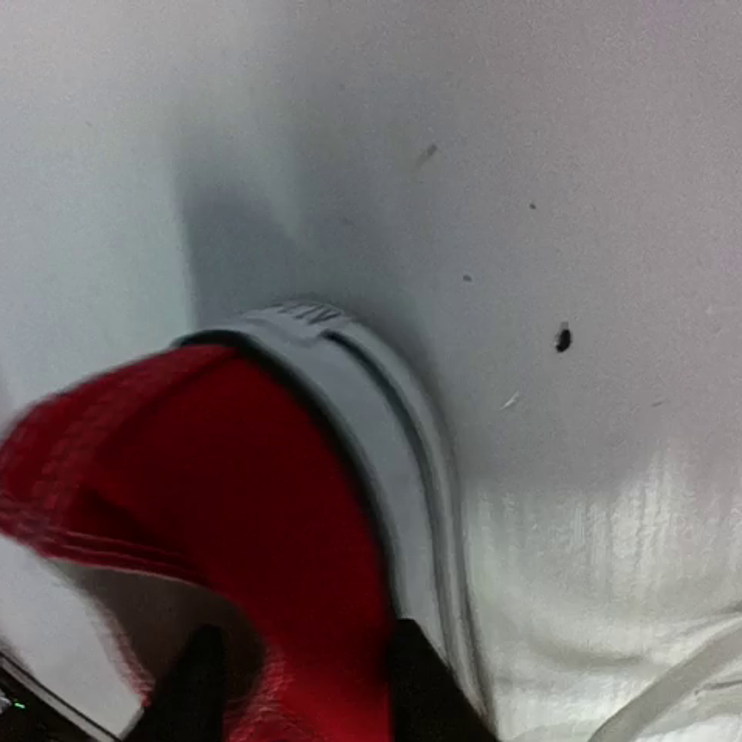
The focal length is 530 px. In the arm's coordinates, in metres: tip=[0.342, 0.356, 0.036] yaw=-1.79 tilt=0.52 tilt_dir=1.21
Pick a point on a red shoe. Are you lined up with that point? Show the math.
Red shoe: pixel (261, 463)
Going straight down, the gripper lands at: (321, 639)
Error right in the picture ≈ -0.008 m
Error up in the picture ≈ 0.041 m
Picture right, in the arm's axes = (cos(yaw), sin(yaw)) = (cos(-1.79), sin(-1.79)) = (-0.217, -0.976)
Picture up, in the arm's axes = (-sin(yaw), cos(yaw)) = (0.976, -0.217)
Move = error right × picture right + error up × picture up = -0.008 × (-0.217, -0.976) + 0.041 × (0.976, -0.217) = (0.042, -0.001) m
Goal = tip + move = (0.342, 0.356) + (0.042, -0.001) = (0.384, 0.355) m
Length of the move = √(0.042² + (-0.001)²) = 0.042 m
Lined up (within 0.02 m)? 0.042 ≥ 0.02, so no
